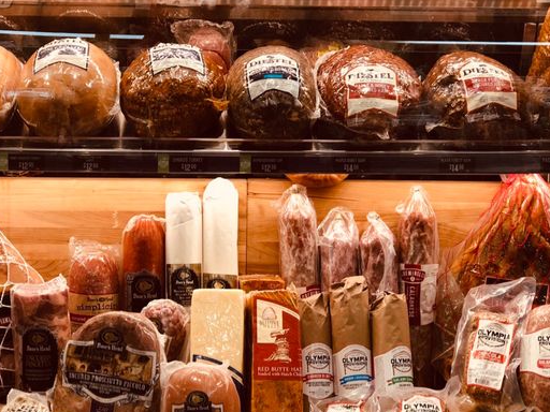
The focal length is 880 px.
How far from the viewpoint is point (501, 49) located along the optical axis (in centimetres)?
227

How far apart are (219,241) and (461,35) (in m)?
0.86

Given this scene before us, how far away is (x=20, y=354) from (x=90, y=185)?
2.20ft

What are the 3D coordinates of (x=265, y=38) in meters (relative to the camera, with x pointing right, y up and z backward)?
(-0.02, 0.44, -2.35)

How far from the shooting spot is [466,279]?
2.50m

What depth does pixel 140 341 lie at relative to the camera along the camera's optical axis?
2117 millimetres

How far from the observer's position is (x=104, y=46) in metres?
2.25

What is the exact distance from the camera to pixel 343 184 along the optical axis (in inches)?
109

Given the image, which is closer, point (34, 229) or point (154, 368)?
point (154, 368)

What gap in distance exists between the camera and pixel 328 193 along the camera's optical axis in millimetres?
2755

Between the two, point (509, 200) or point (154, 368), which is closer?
point (154, 368)

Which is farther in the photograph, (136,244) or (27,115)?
(136,244)

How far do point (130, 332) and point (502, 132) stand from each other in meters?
1.01

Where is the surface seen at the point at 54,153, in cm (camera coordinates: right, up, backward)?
(-51, 12, -202)

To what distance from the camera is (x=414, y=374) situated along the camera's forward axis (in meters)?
2.51

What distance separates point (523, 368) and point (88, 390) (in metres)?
1.08

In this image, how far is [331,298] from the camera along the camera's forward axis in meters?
2.33

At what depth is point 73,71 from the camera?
205 centimetres

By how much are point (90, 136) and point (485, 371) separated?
1.14 metres

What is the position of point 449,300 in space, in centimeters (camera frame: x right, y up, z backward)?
(49, -27, -249)

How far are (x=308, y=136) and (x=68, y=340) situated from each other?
77 centimetres
